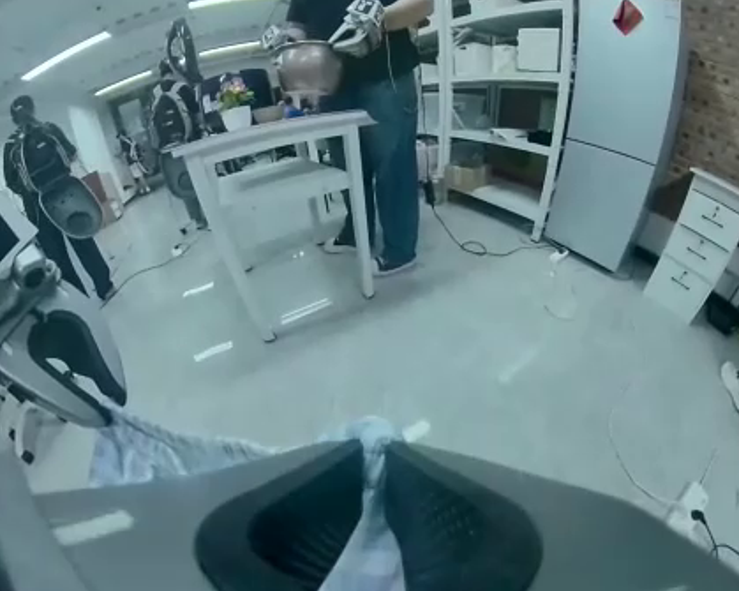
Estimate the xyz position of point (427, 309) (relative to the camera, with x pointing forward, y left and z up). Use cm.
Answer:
(114.4, -25.5, -6.1)

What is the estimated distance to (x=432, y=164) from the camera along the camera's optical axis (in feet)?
6.591

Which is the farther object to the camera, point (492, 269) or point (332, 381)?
point (492, 269)

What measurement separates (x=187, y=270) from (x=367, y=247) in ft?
4.489

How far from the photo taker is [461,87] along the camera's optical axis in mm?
1721

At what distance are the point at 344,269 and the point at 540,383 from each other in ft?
3.543

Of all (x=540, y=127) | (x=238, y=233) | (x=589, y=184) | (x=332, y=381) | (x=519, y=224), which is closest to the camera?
(x=332, y=381)

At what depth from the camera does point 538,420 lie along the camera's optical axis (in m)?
0.696

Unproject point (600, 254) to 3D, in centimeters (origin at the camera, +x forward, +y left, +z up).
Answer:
(120.4, -129.9, 24.7)

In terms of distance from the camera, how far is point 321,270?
1456 millimetres

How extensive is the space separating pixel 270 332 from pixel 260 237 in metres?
1.092

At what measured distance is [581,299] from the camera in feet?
3.576

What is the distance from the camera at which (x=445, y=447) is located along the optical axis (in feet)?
2.254

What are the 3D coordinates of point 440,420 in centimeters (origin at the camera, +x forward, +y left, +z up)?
(75.5, -21.7, -38.7)

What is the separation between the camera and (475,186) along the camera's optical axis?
1864mm

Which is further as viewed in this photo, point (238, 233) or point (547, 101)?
point (238, 233)

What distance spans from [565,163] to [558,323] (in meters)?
0.935

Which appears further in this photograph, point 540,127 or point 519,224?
point 519,224

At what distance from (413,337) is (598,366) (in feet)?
2.450

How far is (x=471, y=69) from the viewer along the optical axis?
55.92 inches

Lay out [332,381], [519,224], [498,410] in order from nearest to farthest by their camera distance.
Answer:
1. [498,410]
2. [332,381]
3. [519,224]

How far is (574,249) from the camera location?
134.8 cm

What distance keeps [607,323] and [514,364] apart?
22.38 inches
